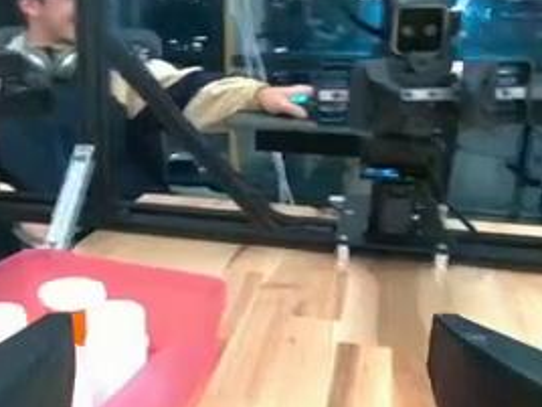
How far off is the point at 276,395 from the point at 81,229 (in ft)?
1.36

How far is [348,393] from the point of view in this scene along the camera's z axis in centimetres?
48.6

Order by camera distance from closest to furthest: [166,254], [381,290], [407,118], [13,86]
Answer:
[407,118], [381,290], [166,254], [13,86]

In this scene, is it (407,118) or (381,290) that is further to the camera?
(381,290)

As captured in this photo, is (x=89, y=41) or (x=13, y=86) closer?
(x=89, y=41)

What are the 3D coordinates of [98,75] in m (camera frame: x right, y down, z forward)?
(-0.205, -0.150, 0.761)

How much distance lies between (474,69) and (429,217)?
0.25m

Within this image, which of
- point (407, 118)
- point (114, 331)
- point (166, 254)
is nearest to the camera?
point (114, 331)

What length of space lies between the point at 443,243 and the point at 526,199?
9.729 feet

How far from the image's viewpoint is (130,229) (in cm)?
81.6

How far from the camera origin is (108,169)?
0.80 m

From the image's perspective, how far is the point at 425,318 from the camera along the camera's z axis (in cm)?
62.0

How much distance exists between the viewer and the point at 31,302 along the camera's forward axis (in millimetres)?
519

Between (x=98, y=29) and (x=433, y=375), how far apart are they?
71.7 cm

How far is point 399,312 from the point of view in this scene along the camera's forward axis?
2.072 feet

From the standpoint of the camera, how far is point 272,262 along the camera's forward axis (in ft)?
2.45

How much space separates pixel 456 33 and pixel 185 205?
40.8 cm

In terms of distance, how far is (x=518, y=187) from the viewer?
349.2 cm

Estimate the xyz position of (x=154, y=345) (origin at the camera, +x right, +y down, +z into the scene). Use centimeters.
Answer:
(-9.7, 11.7, 52.9)

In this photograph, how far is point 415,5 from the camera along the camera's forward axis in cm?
59.0

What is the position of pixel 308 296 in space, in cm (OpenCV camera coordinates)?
(3.5, 9.2, 65.6)

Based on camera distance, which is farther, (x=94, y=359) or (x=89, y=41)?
(x=89, y=41)

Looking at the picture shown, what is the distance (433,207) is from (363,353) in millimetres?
277
